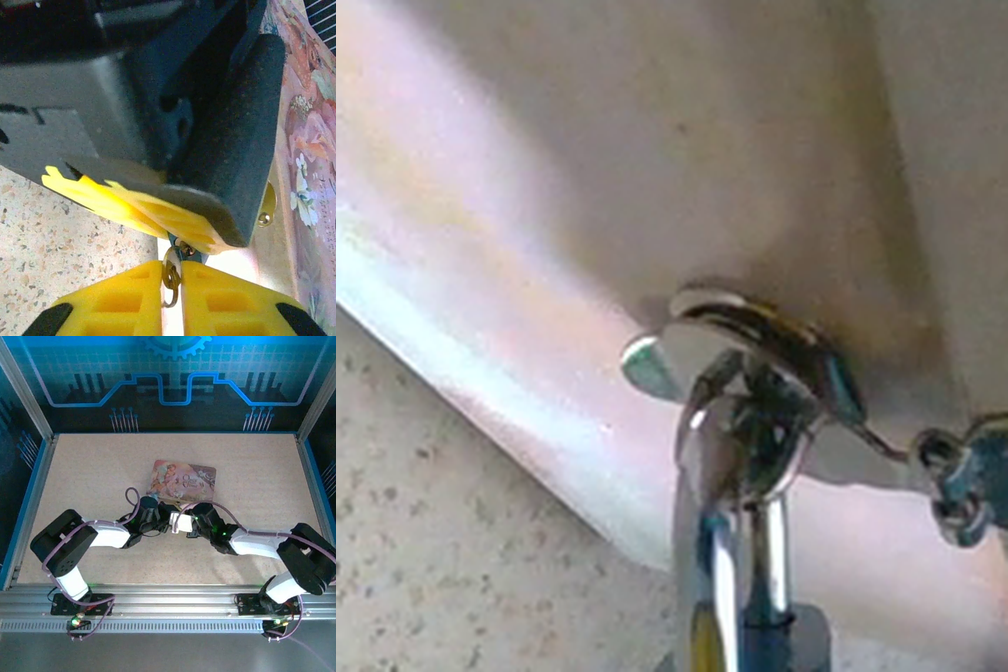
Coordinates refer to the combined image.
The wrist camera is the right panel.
The distance from the hasp located at column 755, row 358 to the spot at pixel column 565, row 276 is 2.1 cm.
The camera sees the spot at pixel column 675, row 88 at a depth of 7.3 cm.
In the depth comparison of the spot at pixel column 387, row 576 and the spot at pixel column 447, row 95, the closer one is the spot at pixel column 447, row 95.
The camera's distance to the spot at pixel column 735, row 131 comes out to 7.4 cm.
